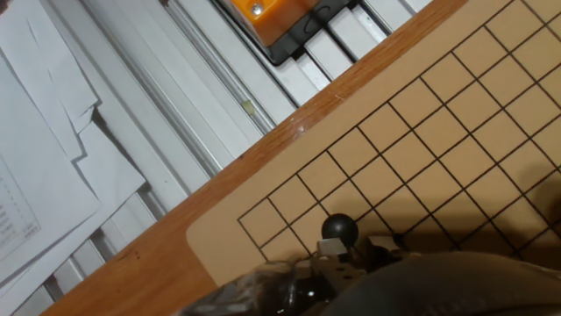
How far into the scene is the spot at pixel (154,38), counting from the camera in inches?
10.7 in.

Distance of the spot at pixel (256,209) relative to the spot at pixel (429,123) in inches?
4.6 in.

Give me the depth of the spot at pixel (494,108). I need it in inches.
9.2 in.

